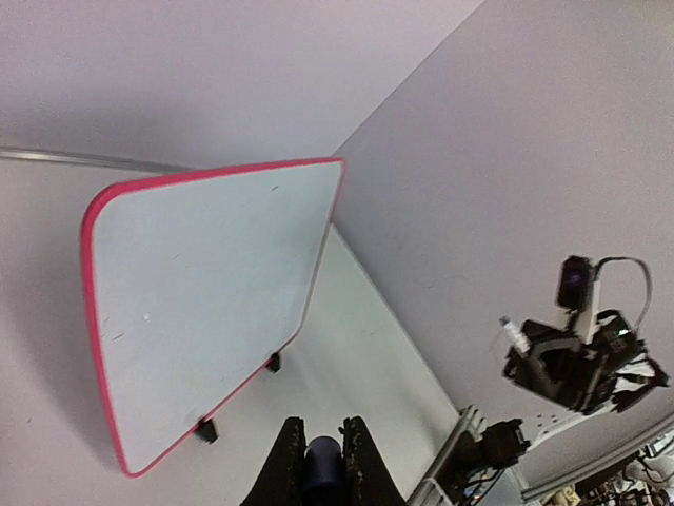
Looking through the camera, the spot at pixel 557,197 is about 66.3 cm away.
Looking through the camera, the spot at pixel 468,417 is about 73.2 cm away.
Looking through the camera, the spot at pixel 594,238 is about 61.7 cm away.
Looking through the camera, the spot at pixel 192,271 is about 25.0 cm away.
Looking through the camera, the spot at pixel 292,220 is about 37.7 cm away.
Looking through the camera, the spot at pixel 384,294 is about 90.7 cm away.
